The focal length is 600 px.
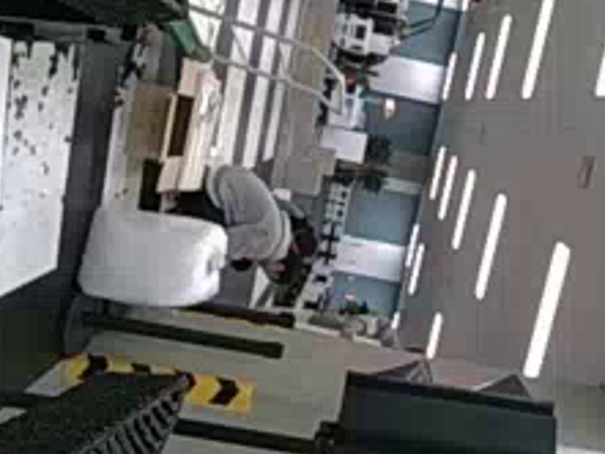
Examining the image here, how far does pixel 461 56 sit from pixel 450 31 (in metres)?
0.729

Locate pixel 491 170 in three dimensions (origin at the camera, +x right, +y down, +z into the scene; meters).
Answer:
(2.544, -0.752, 7.670)

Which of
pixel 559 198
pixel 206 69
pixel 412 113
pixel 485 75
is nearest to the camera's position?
pixel 206 69

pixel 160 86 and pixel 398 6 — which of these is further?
pixel 398 6

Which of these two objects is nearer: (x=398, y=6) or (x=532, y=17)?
(x=532, y=17)

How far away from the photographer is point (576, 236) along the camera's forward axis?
414.8 cm

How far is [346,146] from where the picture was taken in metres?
11.285

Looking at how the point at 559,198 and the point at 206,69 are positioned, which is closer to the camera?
the point at 206,69

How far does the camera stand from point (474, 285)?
281.98 inches

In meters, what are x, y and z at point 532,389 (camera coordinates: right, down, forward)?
(1.237, 0.883, 3.070)

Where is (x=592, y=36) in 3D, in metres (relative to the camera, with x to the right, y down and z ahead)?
(2.457, -1.621, 4.627)

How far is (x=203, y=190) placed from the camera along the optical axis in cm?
353.7

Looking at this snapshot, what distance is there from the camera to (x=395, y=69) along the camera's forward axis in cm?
1208.9

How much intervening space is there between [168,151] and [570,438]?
2320mm

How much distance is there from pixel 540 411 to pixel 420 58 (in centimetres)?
1090.5

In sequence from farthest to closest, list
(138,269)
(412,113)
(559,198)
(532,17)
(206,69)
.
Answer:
1. (412,113)
2. (532,17)
3. (559,198)
4. (206,69)
5. (138,269)

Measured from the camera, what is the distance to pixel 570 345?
12.717 ft

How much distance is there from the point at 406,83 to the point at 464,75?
1362 mm

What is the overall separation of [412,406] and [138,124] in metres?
1.762

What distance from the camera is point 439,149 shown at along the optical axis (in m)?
11.767

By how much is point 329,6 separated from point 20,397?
20.443 feet

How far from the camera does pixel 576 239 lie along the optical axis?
13.582 feet

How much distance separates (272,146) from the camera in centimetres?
684.7
